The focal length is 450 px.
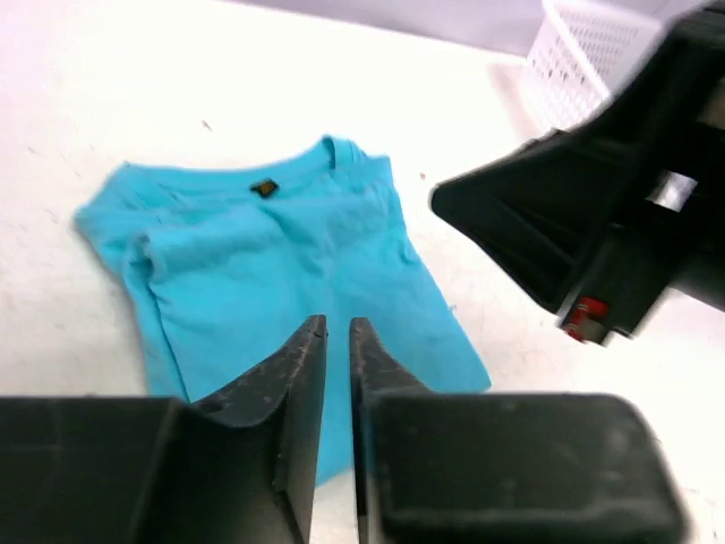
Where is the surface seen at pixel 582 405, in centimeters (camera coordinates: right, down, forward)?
(1.8, 1.0, 3.4)

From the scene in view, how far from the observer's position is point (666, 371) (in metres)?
0.450

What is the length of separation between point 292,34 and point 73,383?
0.393m

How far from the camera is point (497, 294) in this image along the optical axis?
40.9cm

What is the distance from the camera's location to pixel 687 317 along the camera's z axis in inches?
19.81

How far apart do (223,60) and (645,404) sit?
512mm

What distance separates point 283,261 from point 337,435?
0.123m

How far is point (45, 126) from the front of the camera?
1.042ft

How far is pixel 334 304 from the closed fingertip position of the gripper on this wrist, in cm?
17.2

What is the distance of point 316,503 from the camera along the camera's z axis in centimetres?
27.4

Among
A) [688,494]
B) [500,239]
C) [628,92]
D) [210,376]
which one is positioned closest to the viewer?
[688,494]

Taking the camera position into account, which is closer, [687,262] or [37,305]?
[687,262]

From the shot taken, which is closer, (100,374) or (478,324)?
(100,374)

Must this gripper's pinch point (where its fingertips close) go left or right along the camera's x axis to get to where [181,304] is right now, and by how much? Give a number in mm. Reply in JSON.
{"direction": "left", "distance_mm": 101}

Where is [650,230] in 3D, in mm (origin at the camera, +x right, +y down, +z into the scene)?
(87, -13, 129)

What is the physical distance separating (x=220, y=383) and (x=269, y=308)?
0.714ft

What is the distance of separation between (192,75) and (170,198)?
0.141 m

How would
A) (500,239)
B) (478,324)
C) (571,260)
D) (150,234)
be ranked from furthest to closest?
(478,324) → (150,234) → (500,239) → (571,260)

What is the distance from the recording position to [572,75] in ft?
1.581

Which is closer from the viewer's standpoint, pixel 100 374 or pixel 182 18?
pixel 100 374

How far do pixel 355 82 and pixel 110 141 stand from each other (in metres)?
0.252

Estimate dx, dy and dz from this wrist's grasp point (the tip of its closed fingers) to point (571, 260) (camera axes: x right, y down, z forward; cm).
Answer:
(8.4, -2.3, 1.0)

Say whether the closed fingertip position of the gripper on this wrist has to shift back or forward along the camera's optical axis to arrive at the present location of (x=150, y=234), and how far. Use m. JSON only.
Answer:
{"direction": "forward", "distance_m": 0.104}

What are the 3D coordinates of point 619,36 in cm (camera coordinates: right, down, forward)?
(35.4, -32.0, 58.7)

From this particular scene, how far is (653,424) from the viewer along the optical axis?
33 mm

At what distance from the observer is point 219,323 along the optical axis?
0.284 metres

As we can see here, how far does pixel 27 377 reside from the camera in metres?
0.247
